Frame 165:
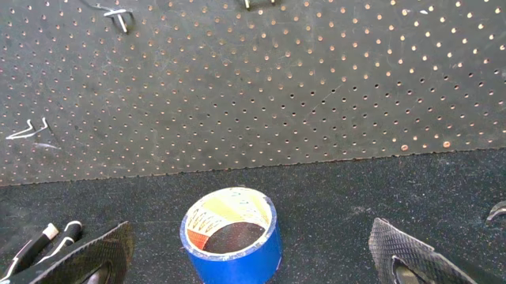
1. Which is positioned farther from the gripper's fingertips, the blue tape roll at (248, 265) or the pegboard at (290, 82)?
pegboard
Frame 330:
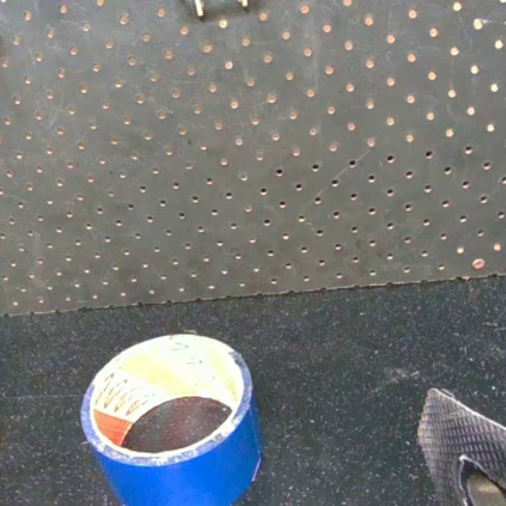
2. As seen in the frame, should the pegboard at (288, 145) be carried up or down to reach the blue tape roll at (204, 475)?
down
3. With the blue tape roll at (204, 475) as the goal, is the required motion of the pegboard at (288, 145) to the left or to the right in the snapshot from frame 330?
left
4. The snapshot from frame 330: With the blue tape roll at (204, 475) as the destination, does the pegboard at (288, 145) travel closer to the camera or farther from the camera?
closer
